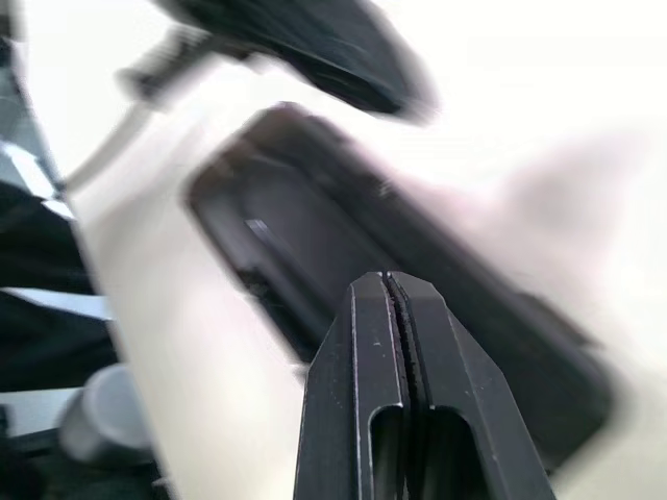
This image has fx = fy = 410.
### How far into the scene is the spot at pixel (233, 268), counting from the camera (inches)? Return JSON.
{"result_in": 7.4}

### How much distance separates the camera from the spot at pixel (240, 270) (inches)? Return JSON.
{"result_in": 7.3}

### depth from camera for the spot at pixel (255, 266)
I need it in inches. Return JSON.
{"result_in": 7.2}

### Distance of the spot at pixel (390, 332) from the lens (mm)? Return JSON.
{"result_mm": 69}

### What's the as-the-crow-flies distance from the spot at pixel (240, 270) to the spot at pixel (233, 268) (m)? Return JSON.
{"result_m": 0.004}

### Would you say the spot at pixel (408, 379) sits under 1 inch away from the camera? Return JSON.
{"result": false}

